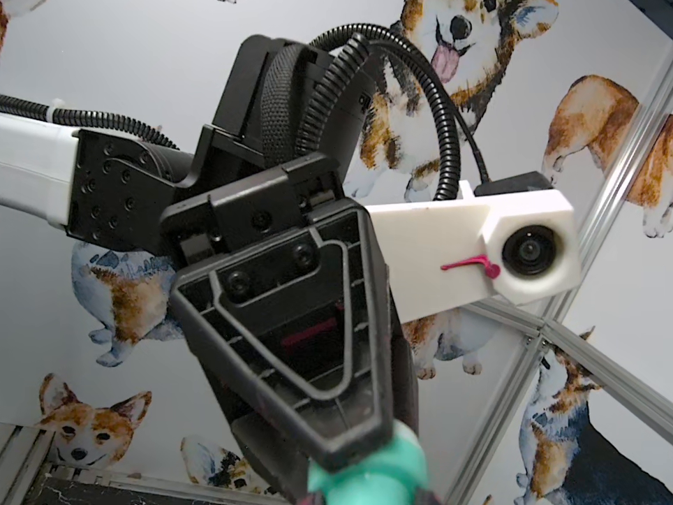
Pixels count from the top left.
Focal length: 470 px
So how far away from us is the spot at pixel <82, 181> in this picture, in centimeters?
26.4 centimeters
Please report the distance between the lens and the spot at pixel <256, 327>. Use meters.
0.142 meters
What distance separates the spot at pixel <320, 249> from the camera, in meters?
0.148 meters
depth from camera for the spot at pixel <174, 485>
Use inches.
30.1 inches
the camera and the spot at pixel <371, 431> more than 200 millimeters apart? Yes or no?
no
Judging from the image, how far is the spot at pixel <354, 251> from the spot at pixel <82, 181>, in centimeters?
18.7 centimeters
